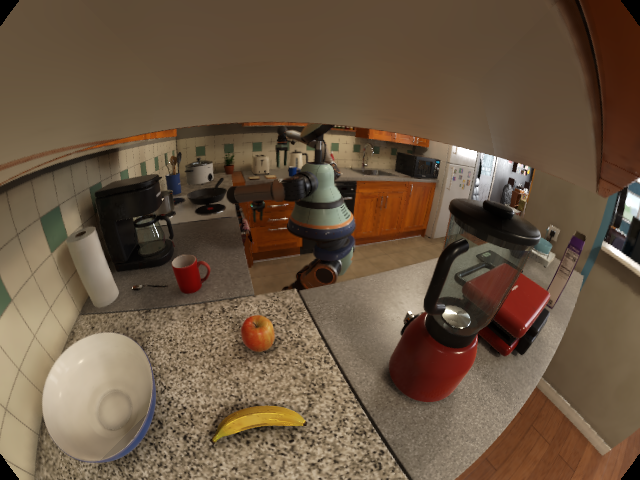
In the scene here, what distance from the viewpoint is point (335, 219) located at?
1.091 m

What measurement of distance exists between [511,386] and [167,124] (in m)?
0.753

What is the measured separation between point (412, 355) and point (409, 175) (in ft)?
9.134

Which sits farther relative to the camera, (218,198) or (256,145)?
(256,145)

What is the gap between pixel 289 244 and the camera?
246.3 cm

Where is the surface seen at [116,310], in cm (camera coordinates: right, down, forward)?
(-61.1, 21.2, 48.3)

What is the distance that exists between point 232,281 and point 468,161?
3.511 meters

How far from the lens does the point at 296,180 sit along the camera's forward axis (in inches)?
35.85

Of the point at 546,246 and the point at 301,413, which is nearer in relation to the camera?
the point at 301,413

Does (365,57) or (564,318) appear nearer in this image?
(365,57)

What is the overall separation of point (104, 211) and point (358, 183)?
2.297 meters

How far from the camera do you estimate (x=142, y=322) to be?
0.473m

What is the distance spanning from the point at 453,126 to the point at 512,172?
744.9 cm

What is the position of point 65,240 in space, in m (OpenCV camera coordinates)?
(-0.786, 0.002, 0.402)

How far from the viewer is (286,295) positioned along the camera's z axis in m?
0.650

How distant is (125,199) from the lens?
0.566 meters

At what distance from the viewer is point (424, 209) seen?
3.058 metres

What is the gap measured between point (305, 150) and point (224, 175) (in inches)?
39.78

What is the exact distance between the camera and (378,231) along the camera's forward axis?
287.4 centimetres

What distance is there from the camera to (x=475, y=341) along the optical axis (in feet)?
1.046

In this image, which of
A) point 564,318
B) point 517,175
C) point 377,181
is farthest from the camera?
point 517,175

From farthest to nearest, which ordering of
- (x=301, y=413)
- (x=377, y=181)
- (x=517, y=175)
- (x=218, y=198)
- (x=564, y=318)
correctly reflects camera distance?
(x=517, y=175) > (x=377, y=181) > (x=218, y=198) > (x=564, y=318) > (x=301, y=413)

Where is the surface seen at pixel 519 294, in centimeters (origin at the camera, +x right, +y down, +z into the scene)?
(56.3, 15.4, 47.0)
